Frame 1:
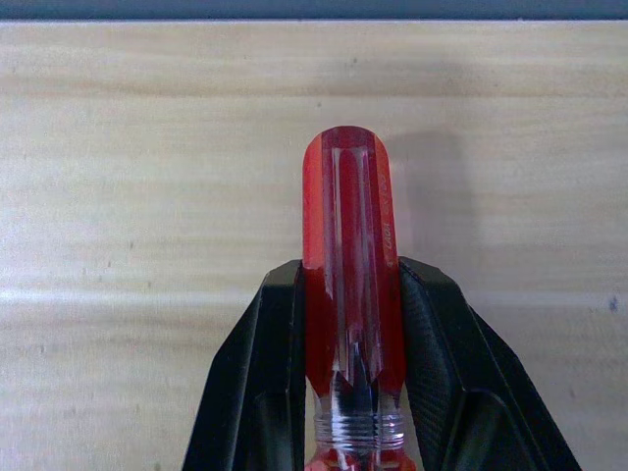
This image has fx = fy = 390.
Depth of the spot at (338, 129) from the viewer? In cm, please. 10.0
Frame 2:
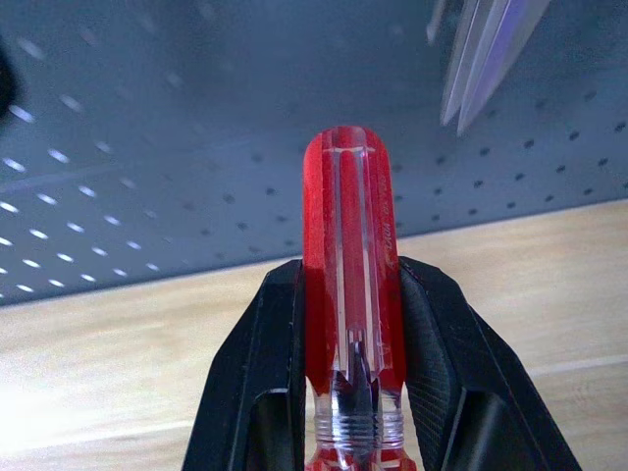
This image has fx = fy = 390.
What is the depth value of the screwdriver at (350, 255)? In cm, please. 9.1
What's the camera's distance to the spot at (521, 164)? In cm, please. 24.3
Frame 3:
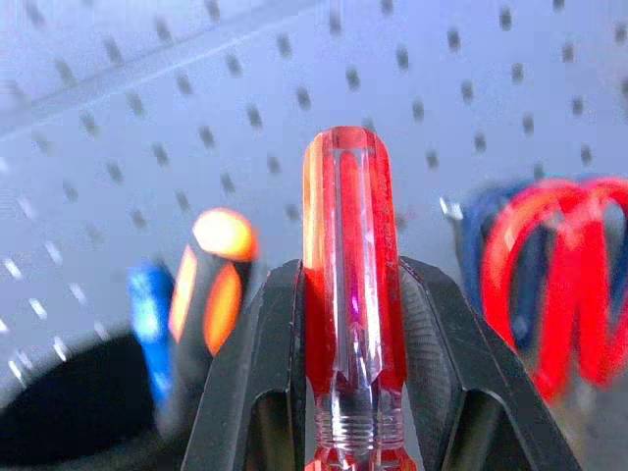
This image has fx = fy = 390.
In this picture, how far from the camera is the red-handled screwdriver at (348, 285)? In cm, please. 8.7
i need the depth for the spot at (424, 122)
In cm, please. 19.7
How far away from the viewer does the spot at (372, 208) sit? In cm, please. 9.5
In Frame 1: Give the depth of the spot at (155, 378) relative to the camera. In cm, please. 10.5
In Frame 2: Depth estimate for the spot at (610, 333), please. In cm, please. 19.9
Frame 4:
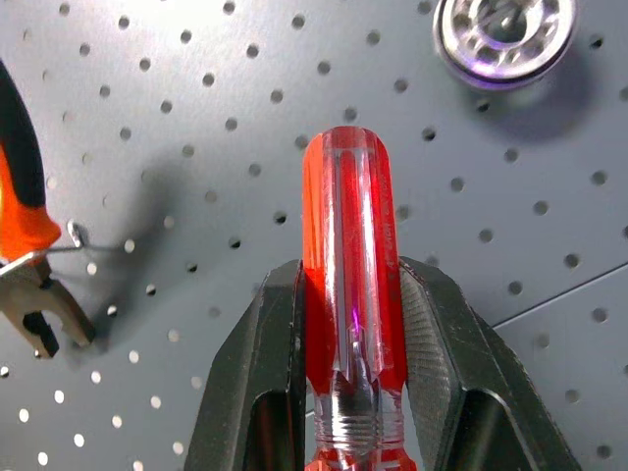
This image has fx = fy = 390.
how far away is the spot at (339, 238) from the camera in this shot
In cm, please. 9.6
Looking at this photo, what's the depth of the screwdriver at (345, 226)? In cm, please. 9.7
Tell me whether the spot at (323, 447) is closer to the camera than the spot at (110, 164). Yes.
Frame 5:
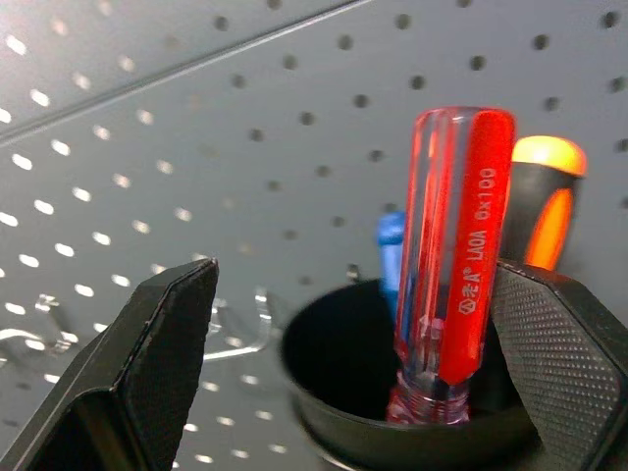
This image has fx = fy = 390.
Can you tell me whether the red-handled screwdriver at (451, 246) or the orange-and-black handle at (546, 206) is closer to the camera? red-handled screwdriver
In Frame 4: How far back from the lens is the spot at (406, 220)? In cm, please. 17.7
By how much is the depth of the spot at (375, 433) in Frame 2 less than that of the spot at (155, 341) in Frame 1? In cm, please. 2.9
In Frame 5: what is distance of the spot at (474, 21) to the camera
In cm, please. 16.3
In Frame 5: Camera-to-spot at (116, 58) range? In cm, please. 18.0
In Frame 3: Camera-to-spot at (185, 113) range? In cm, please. 19.7
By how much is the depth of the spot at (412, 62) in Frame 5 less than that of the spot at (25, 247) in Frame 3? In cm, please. 4.9
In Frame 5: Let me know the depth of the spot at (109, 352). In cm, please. 6.4
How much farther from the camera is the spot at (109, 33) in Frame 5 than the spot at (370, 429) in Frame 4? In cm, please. 9.4
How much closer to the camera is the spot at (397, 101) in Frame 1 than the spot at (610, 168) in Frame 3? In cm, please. 7.1
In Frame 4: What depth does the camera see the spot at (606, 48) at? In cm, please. 15.5
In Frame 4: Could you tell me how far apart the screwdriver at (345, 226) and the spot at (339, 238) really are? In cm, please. 0.4
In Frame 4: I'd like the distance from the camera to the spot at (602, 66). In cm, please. 15.7
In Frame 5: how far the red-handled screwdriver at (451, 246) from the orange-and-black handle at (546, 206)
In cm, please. 4.4
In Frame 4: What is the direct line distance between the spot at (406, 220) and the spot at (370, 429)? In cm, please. 11.1
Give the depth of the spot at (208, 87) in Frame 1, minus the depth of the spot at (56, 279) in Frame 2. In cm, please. -15.6
